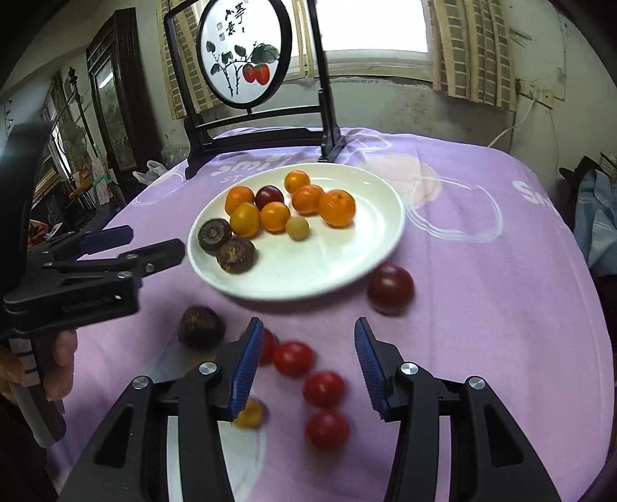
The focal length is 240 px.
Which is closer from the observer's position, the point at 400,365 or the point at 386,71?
the point at 400,365

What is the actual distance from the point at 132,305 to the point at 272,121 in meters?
1.194

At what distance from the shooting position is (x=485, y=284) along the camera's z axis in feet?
0.624

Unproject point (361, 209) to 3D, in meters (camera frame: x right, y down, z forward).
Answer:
(0.066, -0.068, 0.290)

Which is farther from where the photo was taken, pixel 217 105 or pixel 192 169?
pixel 217 105

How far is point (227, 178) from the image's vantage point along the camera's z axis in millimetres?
421

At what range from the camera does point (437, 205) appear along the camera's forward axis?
0.276 meters

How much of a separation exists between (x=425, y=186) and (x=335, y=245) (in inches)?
6.90

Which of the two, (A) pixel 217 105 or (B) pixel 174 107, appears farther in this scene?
(A) pixel 217 105

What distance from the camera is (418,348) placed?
171 mm

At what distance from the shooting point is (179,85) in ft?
1.251

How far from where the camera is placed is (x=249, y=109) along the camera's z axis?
41.2 cm

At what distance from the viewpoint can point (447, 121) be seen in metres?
0.746

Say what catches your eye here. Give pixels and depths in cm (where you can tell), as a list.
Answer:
- white plate (347, 263): 23.5 cm
- round painted screen (243, 50)
- small tan fruit (297, 228): 26.0 cm
- small yellow fruit (249, 413)
- dark red fruit (390, 288): 18.0 cm
- loose red tomatoes (293, 358): 16.1 cm

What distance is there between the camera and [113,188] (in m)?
1.327

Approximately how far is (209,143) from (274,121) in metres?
0.665

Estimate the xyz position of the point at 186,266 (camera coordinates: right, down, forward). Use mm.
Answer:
(-159, 4, 277)

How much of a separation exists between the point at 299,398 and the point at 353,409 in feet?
0.137
